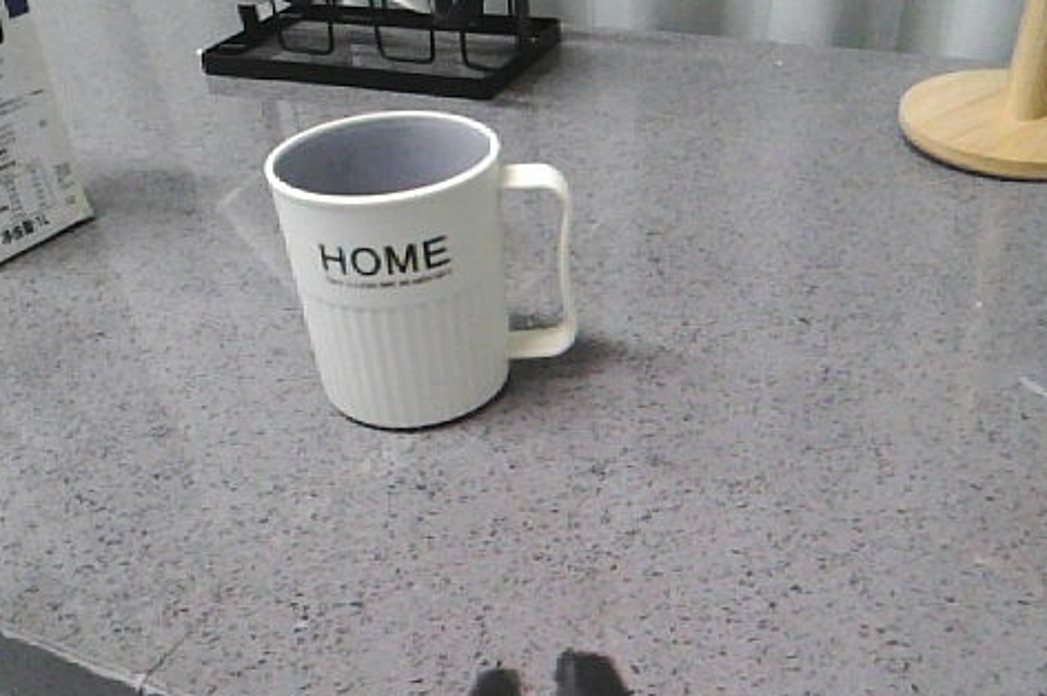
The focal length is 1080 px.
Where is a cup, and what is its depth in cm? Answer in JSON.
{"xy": [393, 231], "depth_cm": 34.7}
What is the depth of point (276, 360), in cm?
45.3
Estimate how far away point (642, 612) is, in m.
0.323
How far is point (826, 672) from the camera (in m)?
0.300
